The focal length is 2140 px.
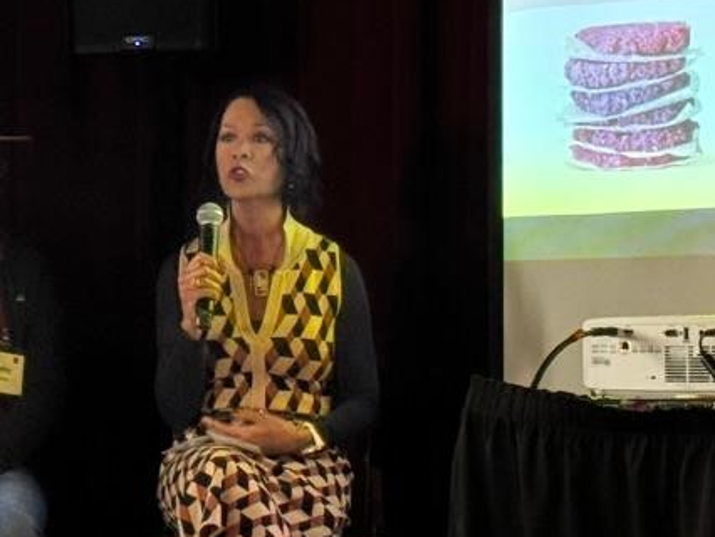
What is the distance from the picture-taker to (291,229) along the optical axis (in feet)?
13.6

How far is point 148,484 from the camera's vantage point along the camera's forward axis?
4.83 meters

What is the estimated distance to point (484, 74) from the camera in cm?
451

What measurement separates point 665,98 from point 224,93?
109 cm

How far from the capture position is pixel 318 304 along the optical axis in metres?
4.08

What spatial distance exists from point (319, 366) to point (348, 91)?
80 cm

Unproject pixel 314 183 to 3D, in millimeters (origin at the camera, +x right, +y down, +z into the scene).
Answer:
(-83, -165, 4172)

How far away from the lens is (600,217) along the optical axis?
4182 millimetres

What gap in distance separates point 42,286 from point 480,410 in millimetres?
1178

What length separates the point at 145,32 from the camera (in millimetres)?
4506

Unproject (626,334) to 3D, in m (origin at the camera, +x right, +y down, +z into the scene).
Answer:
(0.45, 0.11, 3.67)

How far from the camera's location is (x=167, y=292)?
166 inches

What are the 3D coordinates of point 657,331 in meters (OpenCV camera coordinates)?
(0.50, 0.10, 3.62)

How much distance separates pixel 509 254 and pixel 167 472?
82 centimetres

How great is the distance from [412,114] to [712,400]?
1.23 meters

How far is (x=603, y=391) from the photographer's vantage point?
3.72 metres

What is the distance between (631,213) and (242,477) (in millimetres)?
908

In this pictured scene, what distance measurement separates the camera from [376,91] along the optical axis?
15.1 feet
